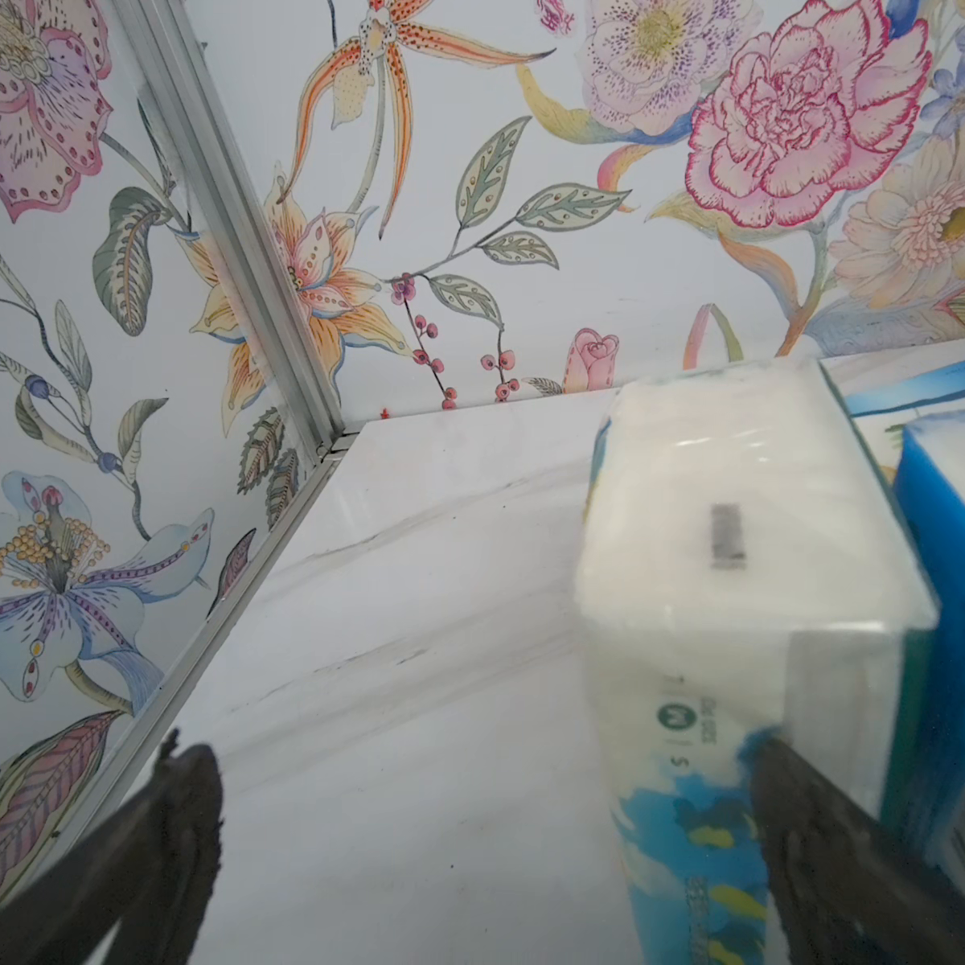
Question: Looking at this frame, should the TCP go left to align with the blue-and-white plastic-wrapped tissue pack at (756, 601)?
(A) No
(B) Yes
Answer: A

